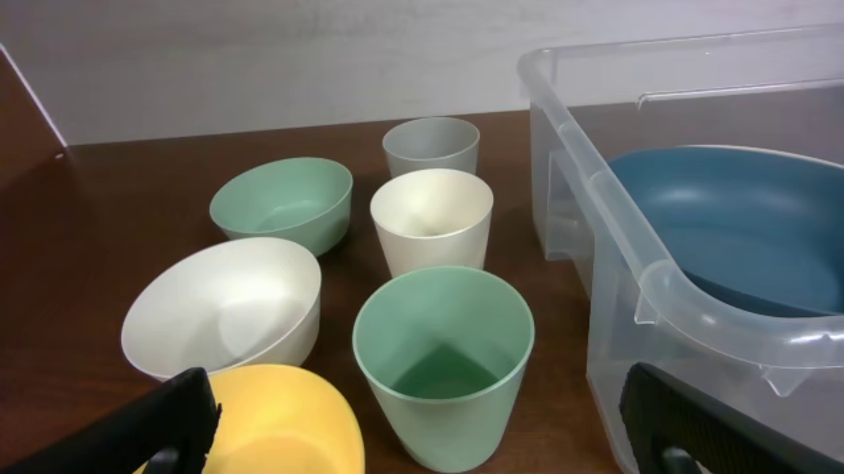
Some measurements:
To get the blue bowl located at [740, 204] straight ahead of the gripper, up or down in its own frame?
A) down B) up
A
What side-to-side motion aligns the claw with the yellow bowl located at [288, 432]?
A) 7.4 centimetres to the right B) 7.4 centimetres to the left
B
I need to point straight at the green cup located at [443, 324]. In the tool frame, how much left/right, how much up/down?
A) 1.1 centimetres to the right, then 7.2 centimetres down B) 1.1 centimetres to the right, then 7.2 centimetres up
A
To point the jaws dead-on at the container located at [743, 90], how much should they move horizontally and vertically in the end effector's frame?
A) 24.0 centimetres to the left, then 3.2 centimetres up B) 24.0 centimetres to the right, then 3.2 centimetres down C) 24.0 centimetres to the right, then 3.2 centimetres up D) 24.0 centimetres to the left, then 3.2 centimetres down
C
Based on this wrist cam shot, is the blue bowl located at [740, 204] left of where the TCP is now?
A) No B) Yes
A
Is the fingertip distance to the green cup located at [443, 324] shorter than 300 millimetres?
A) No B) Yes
B
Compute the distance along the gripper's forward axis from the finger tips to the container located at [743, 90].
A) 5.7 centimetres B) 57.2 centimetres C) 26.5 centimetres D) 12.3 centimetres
C
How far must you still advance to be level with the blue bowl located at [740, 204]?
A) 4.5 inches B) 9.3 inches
B
